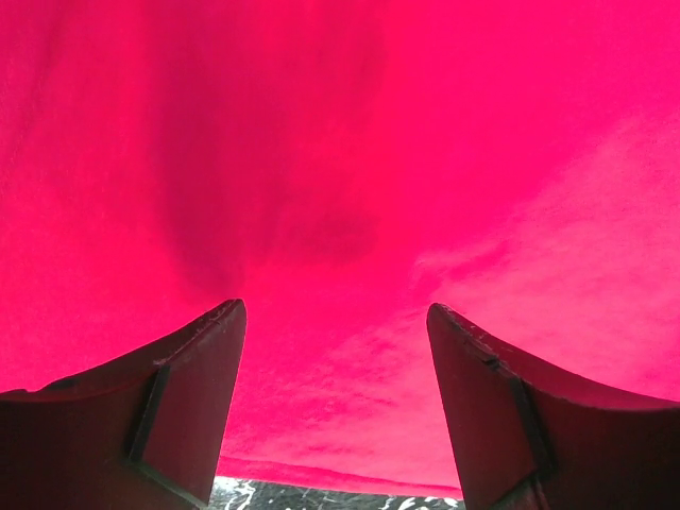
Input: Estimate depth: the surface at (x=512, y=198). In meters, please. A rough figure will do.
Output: roughly 0.17 meters
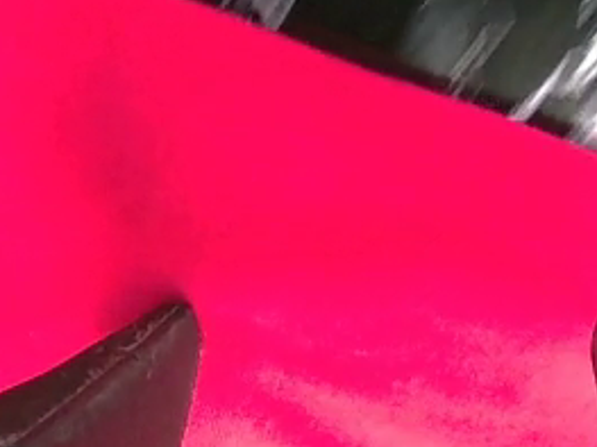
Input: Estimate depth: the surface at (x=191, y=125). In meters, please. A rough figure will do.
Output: roughly 0.14 meters
